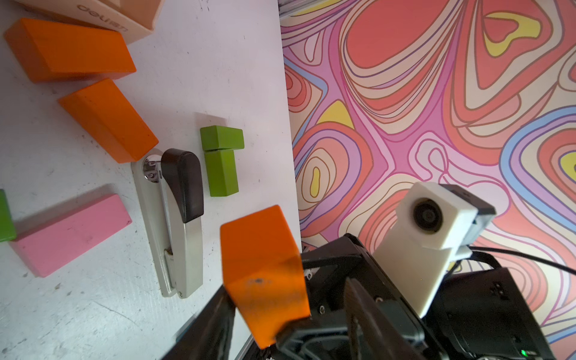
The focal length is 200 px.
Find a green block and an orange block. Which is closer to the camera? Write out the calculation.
Green block: at (220, 138), depth ≈ 27.6 cm
Orange block: at (99, 106), depth ≈ 15.3 cm
Comparison: 15.3 < 27.6
Answer: orange block
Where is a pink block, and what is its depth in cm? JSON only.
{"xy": [57, 243], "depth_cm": 13.8}
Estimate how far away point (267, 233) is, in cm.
8.8
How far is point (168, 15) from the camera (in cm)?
24.3
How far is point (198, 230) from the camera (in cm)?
21.0
